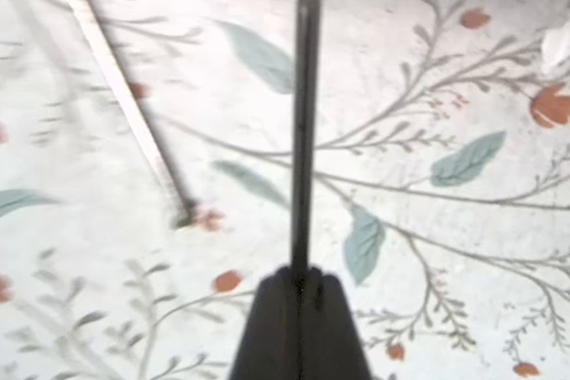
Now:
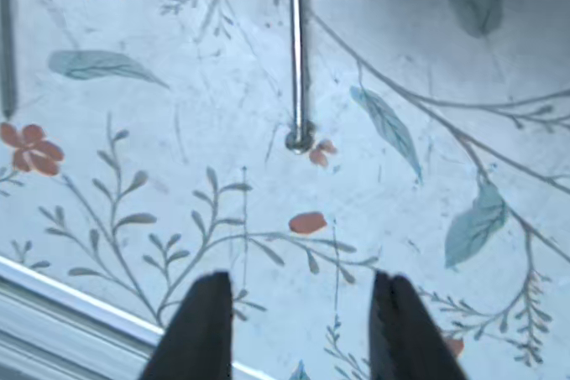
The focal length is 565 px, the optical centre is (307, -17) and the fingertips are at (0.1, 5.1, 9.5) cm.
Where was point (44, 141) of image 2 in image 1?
out of view
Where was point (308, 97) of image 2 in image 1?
[179, 180]
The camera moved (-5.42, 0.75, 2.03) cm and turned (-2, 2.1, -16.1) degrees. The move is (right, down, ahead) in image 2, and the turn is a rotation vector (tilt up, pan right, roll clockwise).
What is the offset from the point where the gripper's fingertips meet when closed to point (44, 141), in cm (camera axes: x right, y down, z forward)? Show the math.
Same point in image 1: out of view, so can't triangulate
Depth by eye ≈ 15.9 cm
Right of the camera ≈ -7.4 cm
Down from the camera ≈ 4.2 cm
Offset = (right, down, depth) - fingertips = (-7.4, 4.2, 15.9) - (0.1, 5.1, 9.5) = (-7.5, -0.9, 6.4) cm
Would closing now pinch that exact spot? no
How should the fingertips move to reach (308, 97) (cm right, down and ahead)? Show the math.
Same point in image 1: (179, 180)
Lens distortion: small
Corrected for the turn = (179, 180) rotated by (2, -2.1, 16.1) degrees = (112, 114)
Parallax in x = 112 - 308 = -196 px
Pixels from centre = 112 - 307 = -195 px
Depth = (focal length × move right - pixels from centre × move ahead) / parallax = (565 × (-5.42) - (-195) × 2.03) / (-196) = (-3062.3 - (-395.85)) / (-196) = -2666.45 / (-196) = 13.6 cm
Right of the camera = (x - centre x) × depth / focal length = (308 - 307) × 13.6 / 565 = 0.0 cm
Down from the camera = (y - centre y) × depth / focal length = (97 - (-17)) × 13.6 / 565 = 2.7 cm
Offset = (right, down, depth) - fingertips = (0.0, 2.7, 13.6) - (0.1, 5.1, 9.5) = (-0.1, -2.4, 4.1) cm
Would closing now pinch that exact spot? no
